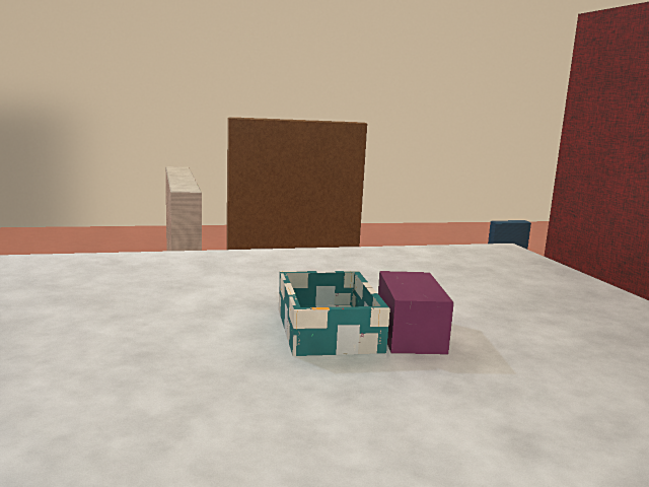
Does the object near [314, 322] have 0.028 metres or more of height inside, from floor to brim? yes
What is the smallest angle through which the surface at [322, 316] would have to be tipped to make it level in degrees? 90°
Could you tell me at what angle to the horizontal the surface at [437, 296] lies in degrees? 1°
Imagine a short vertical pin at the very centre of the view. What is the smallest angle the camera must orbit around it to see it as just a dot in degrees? 76°
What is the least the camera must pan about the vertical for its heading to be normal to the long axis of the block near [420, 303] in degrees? 87°
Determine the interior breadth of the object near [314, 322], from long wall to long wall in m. 0.090 metres
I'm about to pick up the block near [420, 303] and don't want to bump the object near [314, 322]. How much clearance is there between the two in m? 0.005 metres
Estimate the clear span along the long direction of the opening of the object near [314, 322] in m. 0.129 metres
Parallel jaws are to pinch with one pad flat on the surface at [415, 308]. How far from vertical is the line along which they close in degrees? 90°
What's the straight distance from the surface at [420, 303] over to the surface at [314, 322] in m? 0.118 metres
